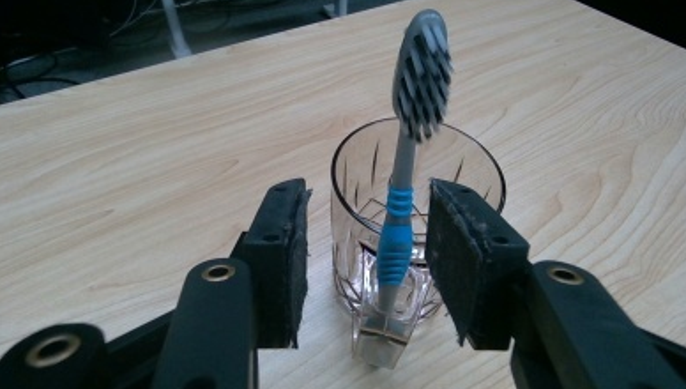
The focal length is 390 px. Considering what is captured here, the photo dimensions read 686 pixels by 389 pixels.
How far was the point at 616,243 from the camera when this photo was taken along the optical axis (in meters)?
0.278

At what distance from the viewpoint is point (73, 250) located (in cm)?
25.0

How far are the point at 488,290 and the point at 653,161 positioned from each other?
0.353 meters

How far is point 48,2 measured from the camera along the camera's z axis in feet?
4.048

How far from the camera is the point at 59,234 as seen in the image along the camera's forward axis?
0.844ft

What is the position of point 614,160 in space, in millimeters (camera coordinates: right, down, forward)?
(232, -30, 334)

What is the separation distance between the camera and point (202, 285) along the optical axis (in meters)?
0.065

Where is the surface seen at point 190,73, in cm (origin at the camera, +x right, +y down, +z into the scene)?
(-15.6, -12.4, 38.4)

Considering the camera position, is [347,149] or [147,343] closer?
[147,343]

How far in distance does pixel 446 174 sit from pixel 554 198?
0.145 m

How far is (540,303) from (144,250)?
25.2cm

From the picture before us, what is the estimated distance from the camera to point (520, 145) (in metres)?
0.339

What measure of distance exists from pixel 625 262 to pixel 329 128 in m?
0.242

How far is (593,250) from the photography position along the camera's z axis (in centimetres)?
27.3

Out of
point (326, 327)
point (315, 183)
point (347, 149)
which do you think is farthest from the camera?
point (315, 183)

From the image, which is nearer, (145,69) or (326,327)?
(326,327)

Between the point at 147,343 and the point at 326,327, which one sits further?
the point at 326,327

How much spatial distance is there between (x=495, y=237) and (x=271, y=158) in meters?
0.257

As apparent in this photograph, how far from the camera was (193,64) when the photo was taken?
39.5 centimetres

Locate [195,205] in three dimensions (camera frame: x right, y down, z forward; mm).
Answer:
(-109, 8, 279)

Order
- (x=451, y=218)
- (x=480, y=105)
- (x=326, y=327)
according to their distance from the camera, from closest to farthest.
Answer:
(x=451, y=218) → (x=326, y=327) → (x=480, y=105)

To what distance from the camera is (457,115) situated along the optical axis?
0.362 metres

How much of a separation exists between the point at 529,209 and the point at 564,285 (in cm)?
25.0
